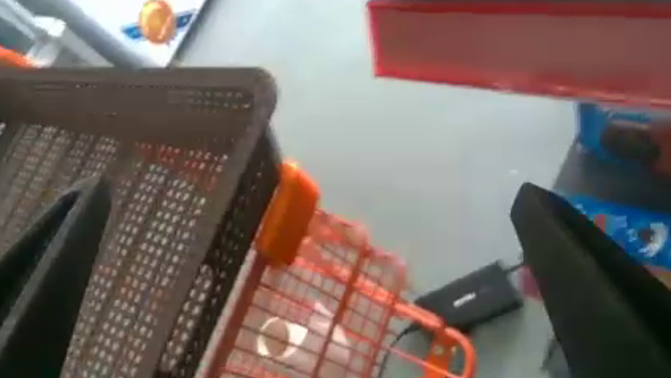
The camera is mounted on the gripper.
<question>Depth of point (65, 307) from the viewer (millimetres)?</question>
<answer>95 millimetres</answer>
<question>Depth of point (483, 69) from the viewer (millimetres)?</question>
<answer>256 millimetres</answer>
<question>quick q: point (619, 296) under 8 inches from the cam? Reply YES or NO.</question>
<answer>YES</answer>
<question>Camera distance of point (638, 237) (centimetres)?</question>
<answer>50.2 centimetres</answer>
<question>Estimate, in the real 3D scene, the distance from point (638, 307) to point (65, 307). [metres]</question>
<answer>0.103 metres</answer>
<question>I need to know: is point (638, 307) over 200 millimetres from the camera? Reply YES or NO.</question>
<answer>NO</answer>
